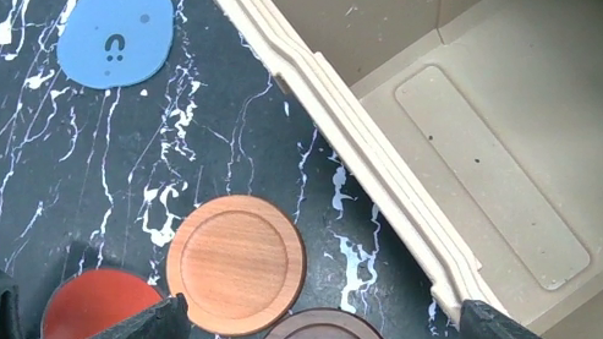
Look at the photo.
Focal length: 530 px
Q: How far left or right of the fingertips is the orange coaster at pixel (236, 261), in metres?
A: Left: 0.061 metres
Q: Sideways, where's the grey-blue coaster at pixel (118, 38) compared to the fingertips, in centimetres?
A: Left: 15.2 centimetres
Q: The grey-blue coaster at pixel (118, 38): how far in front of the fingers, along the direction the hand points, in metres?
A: Approx. 0.276 metres
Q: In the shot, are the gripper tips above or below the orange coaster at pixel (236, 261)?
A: Below
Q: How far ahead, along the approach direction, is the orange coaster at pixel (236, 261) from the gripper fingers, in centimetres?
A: Approx. 12.9 centimetres
